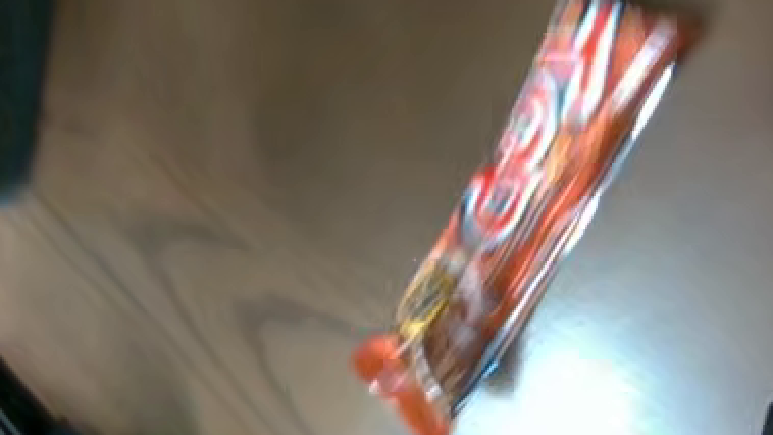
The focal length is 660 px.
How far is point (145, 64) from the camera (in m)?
0.36
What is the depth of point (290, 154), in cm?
31.2
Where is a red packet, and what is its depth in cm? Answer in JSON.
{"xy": [616, 41], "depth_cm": 20.4}
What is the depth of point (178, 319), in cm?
36.8
